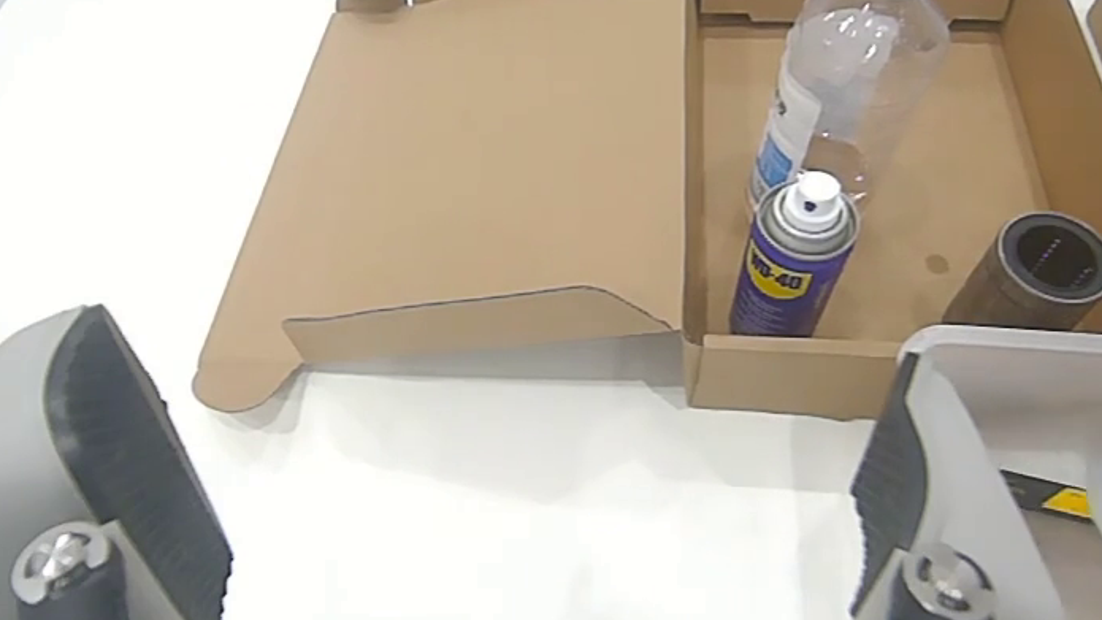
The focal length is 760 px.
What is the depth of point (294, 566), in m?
0.367
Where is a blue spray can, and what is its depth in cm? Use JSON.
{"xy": [806, 222], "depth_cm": 31.5}
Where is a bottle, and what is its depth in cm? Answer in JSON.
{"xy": [869, 42], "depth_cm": 31.1}
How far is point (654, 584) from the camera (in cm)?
34.6
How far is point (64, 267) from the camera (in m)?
0.484
